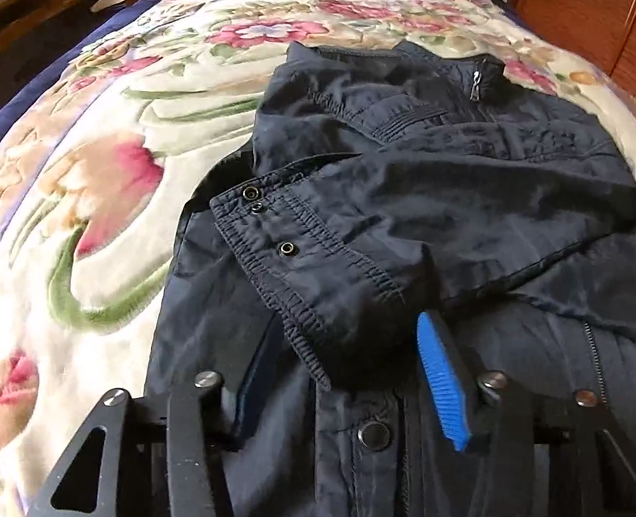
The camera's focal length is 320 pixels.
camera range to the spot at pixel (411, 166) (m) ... 0.188
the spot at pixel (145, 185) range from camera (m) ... 0.215
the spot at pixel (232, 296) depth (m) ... 0.155
